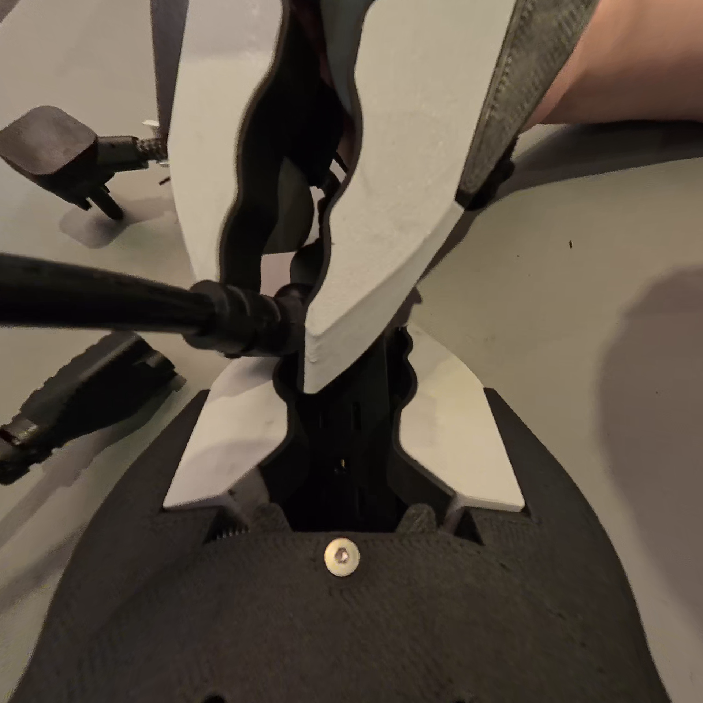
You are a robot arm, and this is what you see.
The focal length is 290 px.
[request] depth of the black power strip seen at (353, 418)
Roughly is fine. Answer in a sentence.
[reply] The black power strip seen at (353, 418) has a depth from the camera of 11 centimetres.
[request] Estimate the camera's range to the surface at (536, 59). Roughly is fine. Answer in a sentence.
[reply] The photo places the surface at (536, 59) at a depth of 5 centimetres.
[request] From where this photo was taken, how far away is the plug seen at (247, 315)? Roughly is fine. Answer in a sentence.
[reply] Along the camera's viewing axis, the plug seen at (247, 315) is 6 centimetres out.
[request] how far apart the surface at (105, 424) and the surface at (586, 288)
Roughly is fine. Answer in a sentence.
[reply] The distance separating the surface at (105, 424) and the surface at (586, 288) is roughly 24 centimetres.
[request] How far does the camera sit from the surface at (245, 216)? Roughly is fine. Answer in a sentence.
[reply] The depth of the surface at (245, 216) is 7 centimetres.
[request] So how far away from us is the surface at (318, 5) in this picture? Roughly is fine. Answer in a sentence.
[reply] The range from the camera to the surface at (318, 5) is 8 centimetres.
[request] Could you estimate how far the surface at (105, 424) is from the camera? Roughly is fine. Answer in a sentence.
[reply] The surface at (105, 424) lies at roughly 12 centimetres from the camera.
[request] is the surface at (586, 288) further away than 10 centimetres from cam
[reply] yes
